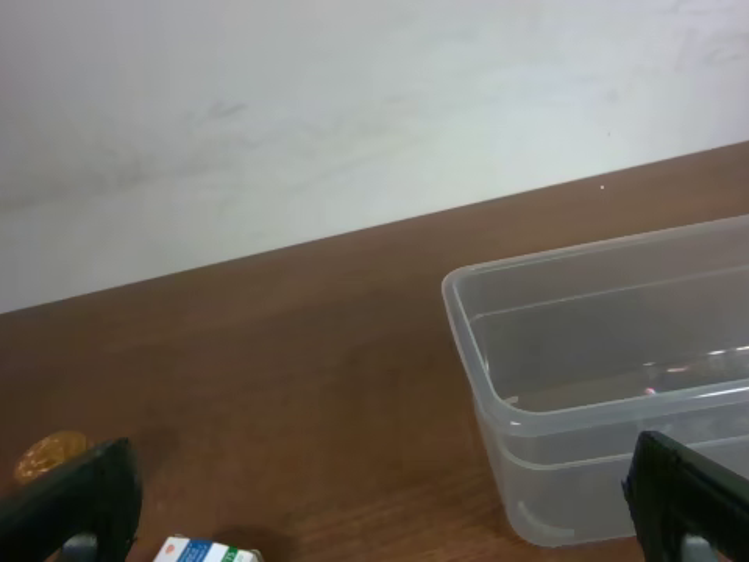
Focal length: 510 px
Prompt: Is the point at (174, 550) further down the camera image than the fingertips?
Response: yes

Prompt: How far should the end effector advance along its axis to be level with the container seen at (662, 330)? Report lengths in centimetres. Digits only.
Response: 21.6

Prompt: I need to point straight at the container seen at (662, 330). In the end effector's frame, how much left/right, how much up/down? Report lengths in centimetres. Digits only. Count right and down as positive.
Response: [18.1, 10.3]

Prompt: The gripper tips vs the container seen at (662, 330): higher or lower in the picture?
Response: lower

